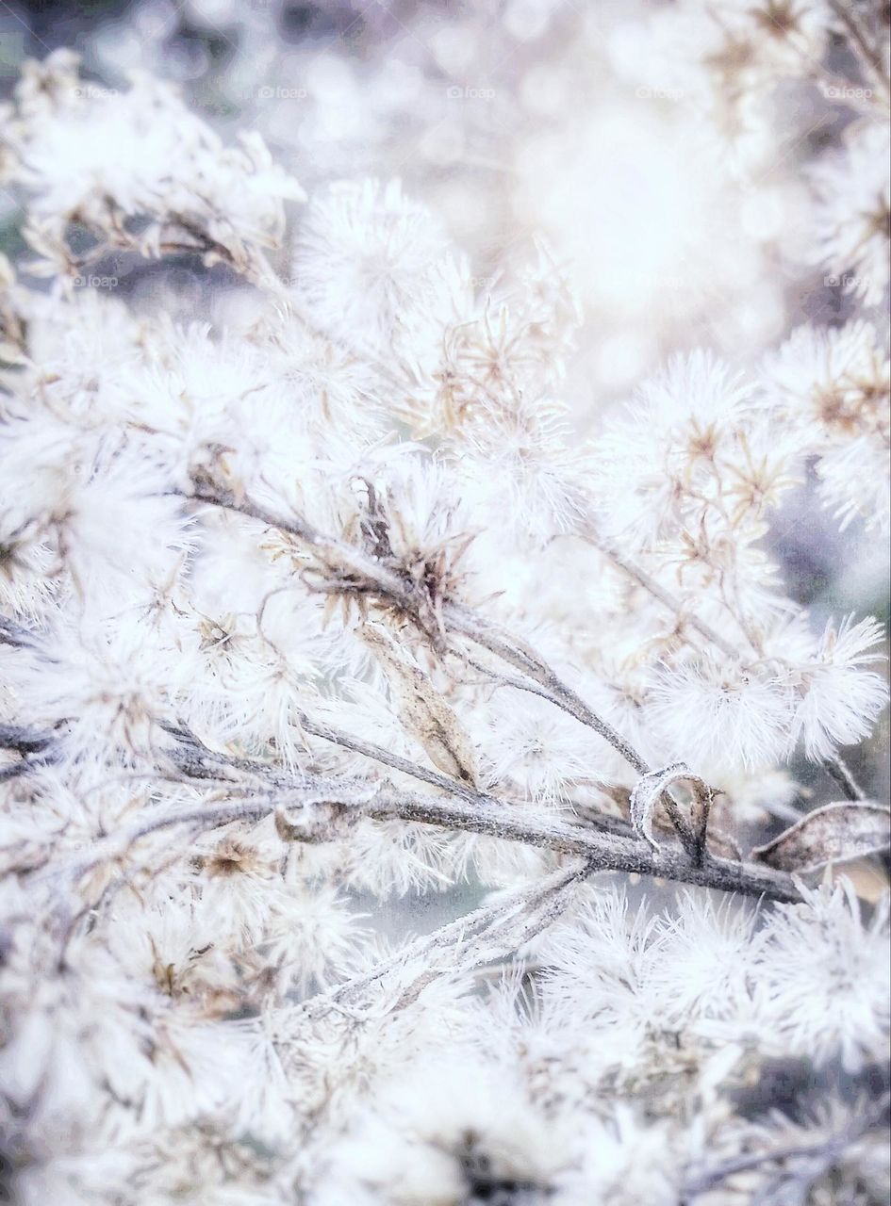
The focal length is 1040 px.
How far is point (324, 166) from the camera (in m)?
0.094
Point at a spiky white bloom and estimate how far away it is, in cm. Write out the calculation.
Position in the image: (373, 266)
Edges: (326, 196), (425, 339)
Size in pixels = sqrt((425 - 326)^2 + (339 - 196)^2) = 174 px
Real size ≈ 1.5 cm
Depth = focal length * real size / size in pixels = 1040 * 1.5 / 174 = 9.0 cm
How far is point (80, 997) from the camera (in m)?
0.069
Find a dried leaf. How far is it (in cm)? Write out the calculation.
Position in the image: (424, 709)
Edges: (367, 624), (474, 787)
Size in pixels = sqrt((474 - 367)^2 + (787 - 624)^2) = 195 px
Real size ≈ 1.6 cm
Depth = focal length * real size / size in pixels = 1040 * 1.6 / 195 = 8.5 cm
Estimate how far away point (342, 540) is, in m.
0.079
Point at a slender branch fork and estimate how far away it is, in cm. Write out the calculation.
Position in the image: (421, 810)
Edges: (35, 739), (790, 877)
Size in pixels = sqrt((790 - 35)^2 + (877 - 739)^2) = 768 px
Real size ≈ 6.2 cm
Depth = focal length * real size / size in pixels = 1040 * 6.2 / 768 = 8.4 cm
